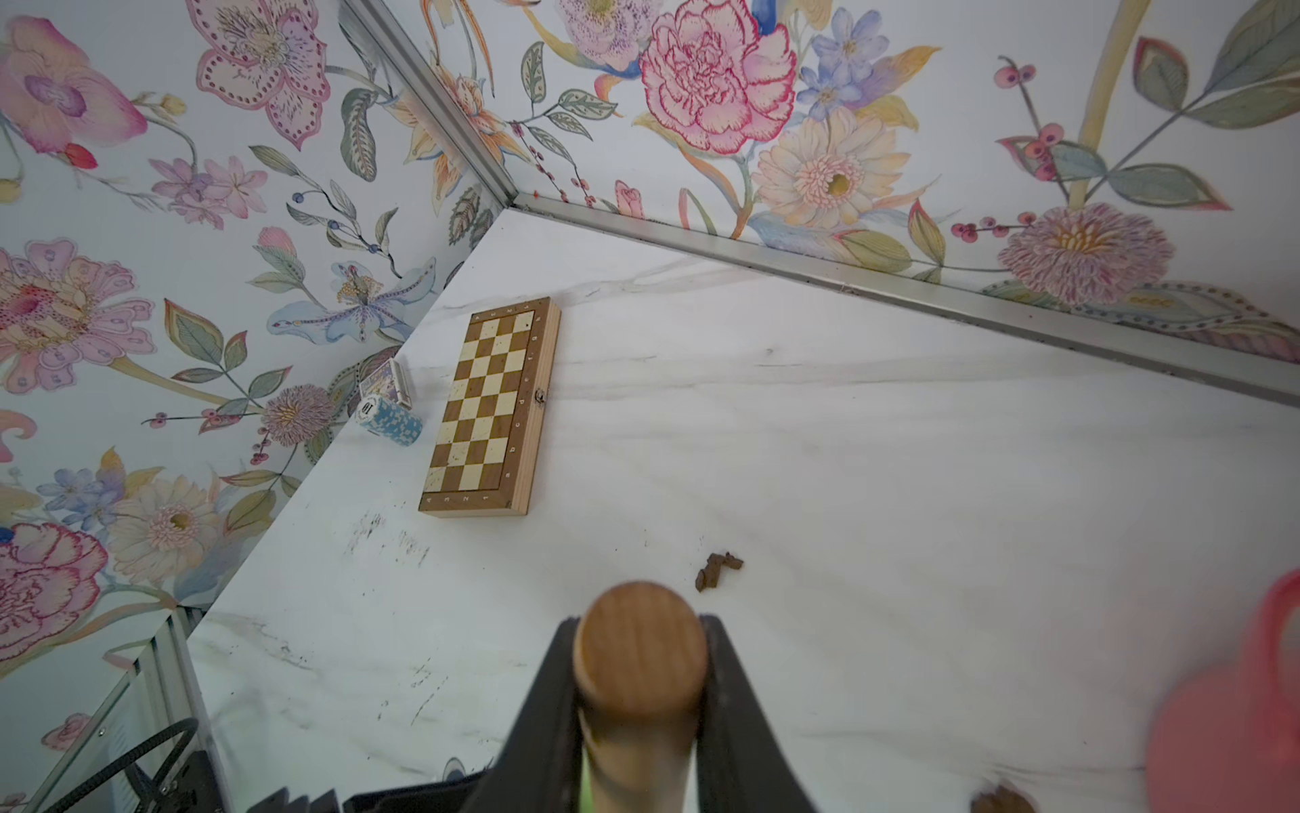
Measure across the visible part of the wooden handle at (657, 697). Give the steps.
Actual size: about 1.8 cm
Edges: (582, 697), (701, 697)
Size in pixels = 701 - 582 = 119 px
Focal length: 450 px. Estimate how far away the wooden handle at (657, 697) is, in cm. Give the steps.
Distance = focal length * actual size / size in pixels = 450 * 1.8 / 119 = 6.8 cm
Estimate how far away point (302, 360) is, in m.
0.641
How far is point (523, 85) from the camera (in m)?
0.535
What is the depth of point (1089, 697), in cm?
25.9
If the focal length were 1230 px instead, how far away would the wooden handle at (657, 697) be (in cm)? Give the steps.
Distance = focal length * actual size / size in pixels = 1230 * 1.8 / 119 = 18.6 cm
